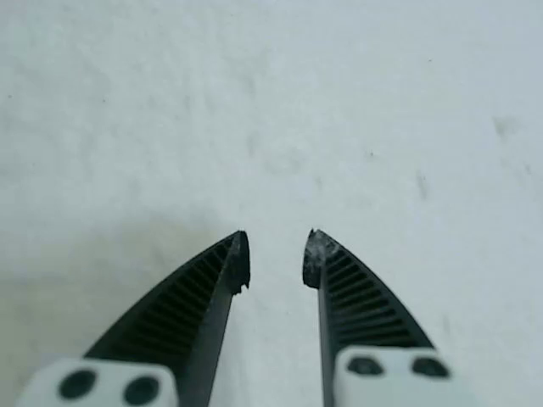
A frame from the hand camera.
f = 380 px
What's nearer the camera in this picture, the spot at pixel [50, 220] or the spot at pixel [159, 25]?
The spot at pixel [50, 220] is in front.
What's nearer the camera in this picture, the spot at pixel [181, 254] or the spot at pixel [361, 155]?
The spot at pixel [181, 254] is in front.
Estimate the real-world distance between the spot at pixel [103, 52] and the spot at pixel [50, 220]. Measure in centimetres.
Roughly 7.7 cm in a straight line.
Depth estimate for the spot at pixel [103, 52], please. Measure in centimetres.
Approximately 16.9 cm.
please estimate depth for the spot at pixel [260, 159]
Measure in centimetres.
Around 18.5 cm.
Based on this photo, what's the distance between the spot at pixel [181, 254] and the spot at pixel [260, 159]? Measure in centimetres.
The distance is about 5.8 cm.
